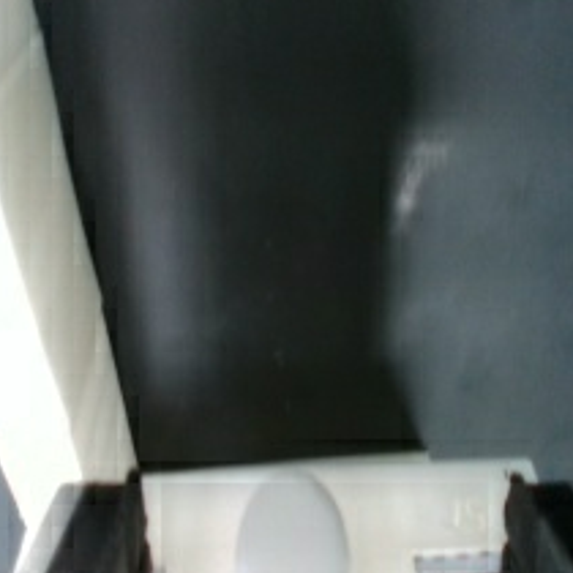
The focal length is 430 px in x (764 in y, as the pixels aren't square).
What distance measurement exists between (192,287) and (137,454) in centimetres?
5.2

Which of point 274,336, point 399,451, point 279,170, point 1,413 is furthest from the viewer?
point 399,451

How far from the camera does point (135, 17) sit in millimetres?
108

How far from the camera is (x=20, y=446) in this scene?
109 millimetres

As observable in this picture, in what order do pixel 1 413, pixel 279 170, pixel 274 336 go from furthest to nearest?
pixel 274 336 > pixel 279 170 > pixel 1 413

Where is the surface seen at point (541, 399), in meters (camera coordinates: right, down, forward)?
(0.097, 0.024, 0.163)

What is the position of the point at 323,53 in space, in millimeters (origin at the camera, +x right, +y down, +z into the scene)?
(10, -34, 112)

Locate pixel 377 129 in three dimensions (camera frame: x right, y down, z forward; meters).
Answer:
(0.026, -0.025, 0.120)

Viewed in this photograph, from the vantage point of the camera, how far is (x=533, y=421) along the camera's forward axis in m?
0.167

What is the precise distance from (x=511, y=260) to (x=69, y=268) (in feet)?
0.425

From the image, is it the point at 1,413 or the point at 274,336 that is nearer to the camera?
the point at 1,413

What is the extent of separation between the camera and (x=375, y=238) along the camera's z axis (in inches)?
5.27

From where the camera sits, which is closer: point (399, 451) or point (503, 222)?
point (503, 222)

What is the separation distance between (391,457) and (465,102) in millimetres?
86

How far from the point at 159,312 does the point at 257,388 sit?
3.8 cm

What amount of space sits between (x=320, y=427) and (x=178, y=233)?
69mm

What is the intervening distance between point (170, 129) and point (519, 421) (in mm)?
142

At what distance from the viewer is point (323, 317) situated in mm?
145

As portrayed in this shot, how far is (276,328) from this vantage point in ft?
0.480

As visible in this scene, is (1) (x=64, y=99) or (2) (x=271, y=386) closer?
(1) (x=64, y=99)

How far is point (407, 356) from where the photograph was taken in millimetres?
153

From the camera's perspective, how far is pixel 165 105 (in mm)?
116

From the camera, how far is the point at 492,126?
0.121 metres
